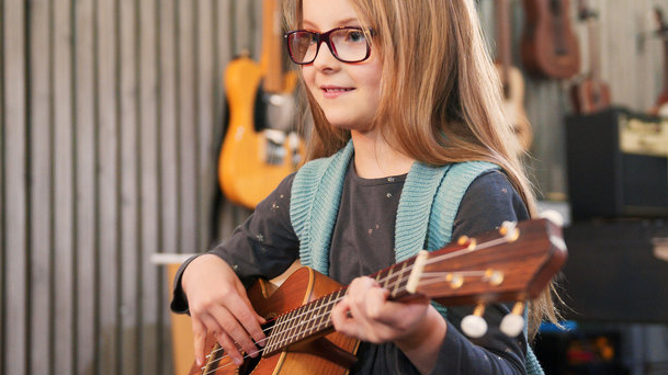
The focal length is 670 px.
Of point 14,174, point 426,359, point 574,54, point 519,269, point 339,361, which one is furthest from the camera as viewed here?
point 574,54

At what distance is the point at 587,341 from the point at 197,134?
7.09 ft

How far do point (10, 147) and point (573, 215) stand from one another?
7.49ft

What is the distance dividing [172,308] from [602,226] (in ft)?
5.61

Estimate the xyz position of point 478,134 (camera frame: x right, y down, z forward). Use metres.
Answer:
(0.20, -0.07, 0.90)

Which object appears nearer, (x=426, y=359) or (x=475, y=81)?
(x=426, y=359)

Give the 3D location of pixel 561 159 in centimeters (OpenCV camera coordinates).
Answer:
(127, -16, 373)

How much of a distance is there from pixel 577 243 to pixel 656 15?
87.6 inches

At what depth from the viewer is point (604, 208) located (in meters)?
2.78

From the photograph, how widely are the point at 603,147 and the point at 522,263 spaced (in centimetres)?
246

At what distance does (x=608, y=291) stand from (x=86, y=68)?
79.9 inches

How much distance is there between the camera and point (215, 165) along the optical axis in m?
2.71

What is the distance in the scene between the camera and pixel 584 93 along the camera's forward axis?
3595 mm

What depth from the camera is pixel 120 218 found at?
2.50 meters

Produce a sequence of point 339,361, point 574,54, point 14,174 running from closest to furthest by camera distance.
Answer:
point 339,361, point 14,174, point 574,54

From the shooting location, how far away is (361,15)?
2.79ft

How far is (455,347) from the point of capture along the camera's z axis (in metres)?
0.66

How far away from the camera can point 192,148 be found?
105 inches

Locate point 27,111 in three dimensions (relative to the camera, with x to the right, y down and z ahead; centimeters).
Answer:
(-109, -27, 237)

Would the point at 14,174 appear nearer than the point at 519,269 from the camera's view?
No

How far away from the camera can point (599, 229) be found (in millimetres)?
2335

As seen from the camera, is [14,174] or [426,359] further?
[14,174]

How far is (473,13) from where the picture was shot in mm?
923
